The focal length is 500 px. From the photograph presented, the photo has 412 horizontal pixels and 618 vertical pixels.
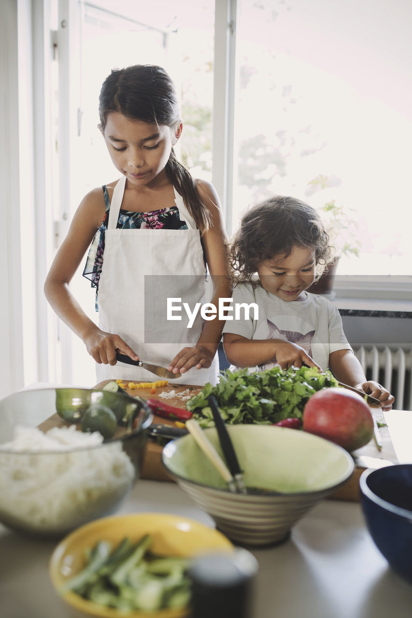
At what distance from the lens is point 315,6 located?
2.36 metres

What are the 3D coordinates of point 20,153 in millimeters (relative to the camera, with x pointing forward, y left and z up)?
(2391, 886, 744)

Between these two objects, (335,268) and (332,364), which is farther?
(335,268)

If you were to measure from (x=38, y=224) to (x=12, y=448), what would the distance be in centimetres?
214

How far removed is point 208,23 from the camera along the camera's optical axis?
8.07ft

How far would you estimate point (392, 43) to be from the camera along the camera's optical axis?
2.32m

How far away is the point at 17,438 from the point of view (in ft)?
2.02

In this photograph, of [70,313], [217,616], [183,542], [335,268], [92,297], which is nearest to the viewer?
[217,616]

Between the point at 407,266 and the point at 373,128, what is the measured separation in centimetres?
69

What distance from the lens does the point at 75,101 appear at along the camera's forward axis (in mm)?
2533

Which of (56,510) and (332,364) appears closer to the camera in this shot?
(56,510)

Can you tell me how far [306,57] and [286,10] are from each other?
25 cm

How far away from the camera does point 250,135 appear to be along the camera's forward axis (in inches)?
99.1

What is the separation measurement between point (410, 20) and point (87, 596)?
2.66 metres

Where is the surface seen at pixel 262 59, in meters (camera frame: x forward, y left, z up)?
(2.44, -0.28, 1.22)

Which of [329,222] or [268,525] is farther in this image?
[329,222]

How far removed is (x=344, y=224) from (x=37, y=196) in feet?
5.05

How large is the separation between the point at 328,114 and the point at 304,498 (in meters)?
2.25

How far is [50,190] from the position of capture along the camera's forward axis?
254 centimetres

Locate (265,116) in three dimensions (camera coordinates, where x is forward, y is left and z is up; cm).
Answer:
(248, -29, 95)

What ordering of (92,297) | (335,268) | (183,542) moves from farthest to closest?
(92,297) → (335,268) → (183,542)

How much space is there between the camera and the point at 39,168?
2500 millimetres

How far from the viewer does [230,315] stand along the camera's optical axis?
1615mm
